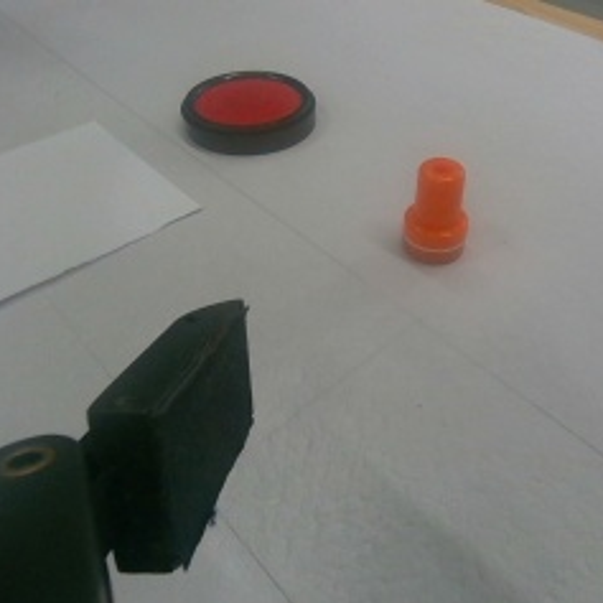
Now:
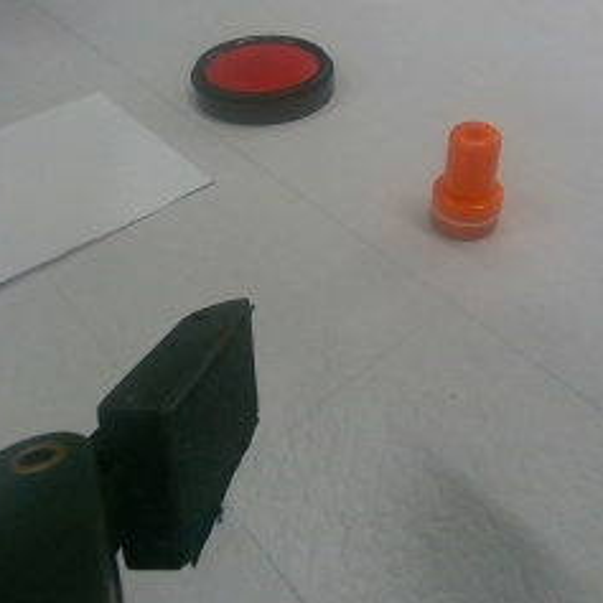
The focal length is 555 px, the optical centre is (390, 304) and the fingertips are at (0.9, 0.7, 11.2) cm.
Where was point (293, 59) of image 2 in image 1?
[278, 94]
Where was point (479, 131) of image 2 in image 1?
[446, 166]
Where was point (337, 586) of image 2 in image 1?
[310, 574]
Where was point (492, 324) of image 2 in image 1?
[456, 341]
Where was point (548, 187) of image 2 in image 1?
[510, 216]
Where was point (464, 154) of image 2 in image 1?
[432, 187]
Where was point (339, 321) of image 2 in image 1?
[316, 338]
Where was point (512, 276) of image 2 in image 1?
[476, 297]
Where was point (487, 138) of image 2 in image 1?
[453, 173]
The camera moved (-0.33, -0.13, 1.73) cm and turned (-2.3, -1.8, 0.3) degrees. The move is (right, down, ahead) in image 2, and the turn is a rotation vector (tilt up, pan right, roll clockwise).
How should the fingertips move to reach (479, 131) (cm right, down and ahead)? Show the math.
Match in image 1: (446, 166)
Lens distortion: small, but there's too little parallax to triangulate reliably
Depth by eye ~ 19.0 cm
Right of the camera = (x - centre x) * depth / focal length = (479 - 390) * 19.0 / 555 = 3.0 cm
Down from the camera = (y - centre y) * depth / focal length = (131 - 304) * 19.0 / 555 = -5.9 cm
Offset = (right, down, depth) - fingertips = (3.0, -5.9, 19.0) - (0.9, 0.7, 11.2) = (2.1, -6.6, 7.8) cm
Is that point where the fingertips would close? no
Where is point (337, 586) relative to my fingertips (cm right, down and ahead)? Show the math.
Match in image 1: (310, 574)
Lens distortion: small
Corrected for the turn = (310, 574) rotated by (2.3, 1.8, -0.3) degrees = (330, 546)
Parallax in y = 546 - 586 = -40 px
Pixels from centre = 546 - 304 = 242 px
Depth = (focal length * move down - pixels from centre * move ahead) / parallax = (555 * (-0.13) - 242 * 1.73) / (-40) = (-72.15 - 418.66) / (-40) = -490.81 / (-40) = 12.3 cm
Right of the camera = (x - centre x) * depth / focal length = (337 - 390) * 12.3 / 555 = -1.2 cm
Down from the camera = (y - centre y) * depth / focal length = (586 - 304) * 12.3 / 555 = 6.2 cm
Offset = (right, down, depth) - fingertips = (-1.2, 6.2, 12.3) - (0.9, 0.7, 11.2) = (-2.1, 5.5, 1.1) cm
Is that point where the fingertips would close? no
